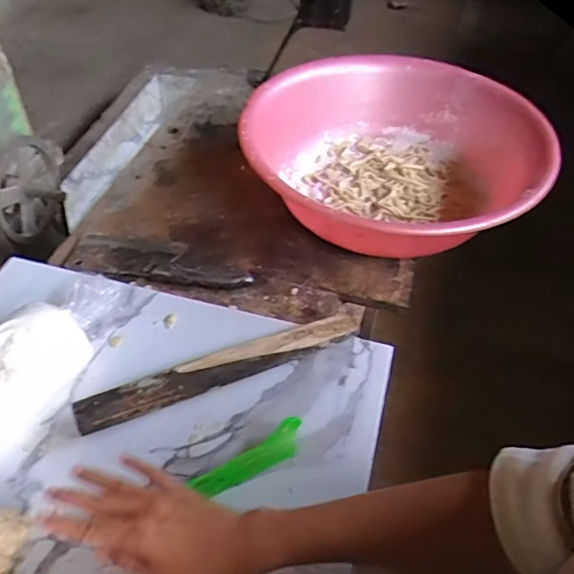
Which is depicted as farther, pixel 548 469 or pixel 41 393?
pixel 41 393

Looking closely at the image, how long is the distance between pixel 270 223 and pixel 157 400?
32.0cm

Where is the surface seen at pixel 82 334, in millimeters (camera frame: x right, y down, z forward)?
(-218, 51, 559)

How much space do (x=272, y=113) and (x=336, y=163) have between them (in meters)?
0.126

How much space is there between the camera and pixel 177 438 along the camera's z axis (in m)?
0.515

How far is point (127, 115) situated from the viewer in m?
2.151

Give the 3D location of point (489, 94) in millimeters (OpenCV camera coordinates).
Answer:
(306, -291, 799)

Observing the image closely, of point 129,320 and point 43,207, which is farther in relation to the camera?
point 43,207

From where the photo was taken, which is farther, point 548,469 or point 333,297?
point 333,297

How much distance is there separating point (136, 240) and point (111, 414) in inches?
11.06

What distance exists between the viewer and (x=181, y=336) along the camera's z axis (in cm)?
60.7

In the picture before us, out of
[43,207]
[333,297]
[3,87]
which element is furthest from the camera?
[43,207]

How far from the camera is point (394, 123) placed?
2.873 feet

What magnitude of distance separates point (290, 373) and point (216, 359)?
0.083 m

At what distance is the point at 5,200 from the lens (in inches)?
36.49

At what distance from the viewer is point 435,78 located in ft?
2.676

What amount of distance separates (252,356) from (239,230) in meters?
0.252

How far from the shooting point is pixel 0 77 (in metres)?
0.991

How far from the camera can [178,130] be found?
896mm

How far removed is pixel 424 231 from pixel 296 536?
343mm

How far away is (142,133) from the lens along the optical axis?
7.457 ft

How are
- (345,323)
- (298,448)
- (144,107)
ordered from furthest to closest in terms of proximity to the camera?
(144,107) > (345,323) > (298,448)

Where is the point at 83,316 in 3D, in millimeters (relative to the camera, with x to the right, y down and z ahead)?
(-232, 33, 595)
